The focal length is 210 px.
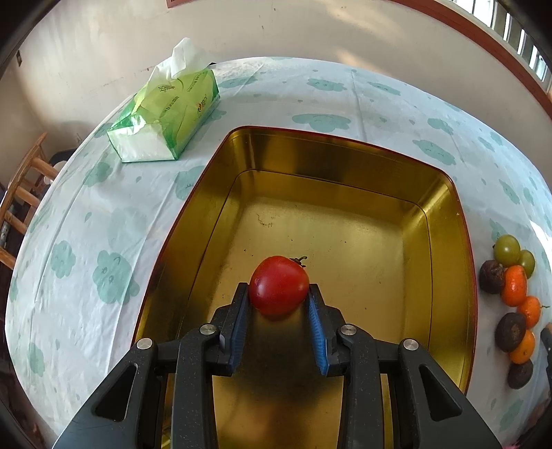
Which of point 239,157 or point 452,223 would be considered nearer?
point 452,223

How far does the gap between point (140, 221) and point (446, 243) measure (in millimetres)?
251

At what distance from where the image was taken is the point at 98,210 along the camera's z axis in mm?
174

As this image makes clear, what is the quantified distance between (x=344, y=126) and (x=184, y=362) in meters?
0.257

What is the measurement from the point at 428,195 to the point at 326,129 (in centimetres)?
13.4

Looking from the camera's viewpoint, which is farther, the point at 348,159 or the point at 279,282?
the point at 348,159

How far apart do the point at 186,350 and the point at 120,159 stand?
0.265m

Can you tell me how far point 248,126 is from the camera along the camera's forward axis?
14.0 centimetres

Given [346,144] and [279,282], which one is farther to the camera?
[346,144]

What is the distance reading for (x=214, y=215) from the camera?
0.150m

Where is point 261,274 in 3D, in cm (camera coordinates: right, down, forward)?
(-0.8, 2.1, 11.1)

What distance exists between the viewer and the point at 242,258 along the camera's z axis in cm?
14.6

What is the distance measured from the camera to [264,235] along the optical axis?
0.505ft

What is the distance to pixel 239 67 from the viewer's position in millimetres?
327

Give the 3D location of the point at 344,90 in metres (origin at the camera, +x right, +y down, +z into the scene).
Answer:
(0.107, -0.228, 0.268)

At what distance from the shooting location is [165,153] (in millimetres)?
189

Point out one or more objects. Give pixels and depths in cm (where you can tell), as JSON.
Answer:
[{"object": "open tin box", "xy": [345, 162], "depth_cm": 14.7}, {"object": "wooden chair", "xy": [24, 193]}, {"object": "red tomato", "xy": [278, 285], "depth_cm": 10.5}, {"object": "green tissue pack", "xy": [166, 110], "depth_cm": 16.7}]

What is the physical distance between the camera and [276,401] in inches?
4.01
